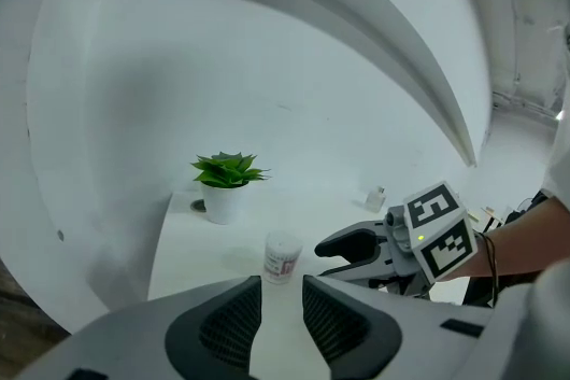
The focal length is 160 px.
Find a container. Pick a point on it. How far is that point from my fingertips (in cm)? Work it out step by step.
Where the fingertips would meet: at (291, 270), depth ≈ 11.0 cm
Container: at (283, 257), depth ≈ 22.3 cm
Ahead = object depth - fingertip depth = 22.3 - 11.0 = 11.3 cm
Right of the fingertips ≈ -0.4 cm
Down from the fingertips ≈ 3.5 cm
Distance = √(ahead² + right² + down²) = √(11.3² + (-0.4)² + 3.5²) = 11.8 cm
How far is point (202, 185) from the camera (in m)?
0.307
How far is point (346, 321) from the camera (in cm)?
6.4
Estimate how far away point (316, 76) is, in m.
0.456
